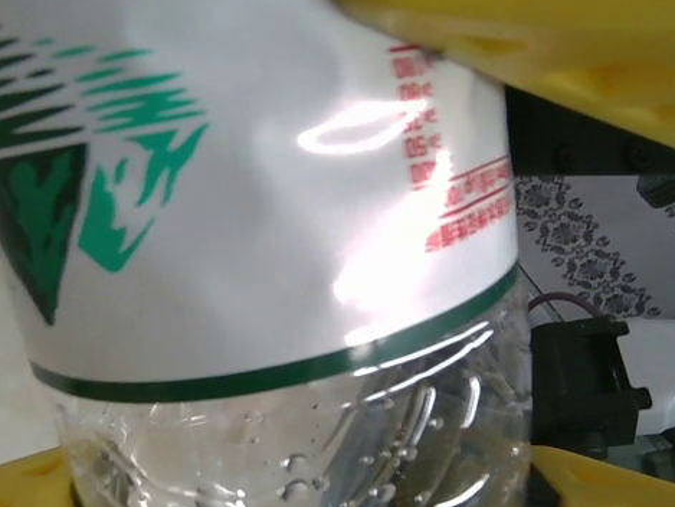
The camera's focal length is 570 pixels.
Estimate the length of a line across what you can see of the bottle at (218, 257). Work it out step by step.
Physical size ≈ 5.6 cm
Endpoints: (11, 279), (514, 226)
Apparent size = sqrt((514 - 11)^2 + (279 - 226)^2) = 506 px
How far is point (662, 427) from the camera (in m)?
0.33
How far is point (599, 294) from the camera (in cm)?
68.7
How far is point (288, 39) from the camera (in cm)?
4.9
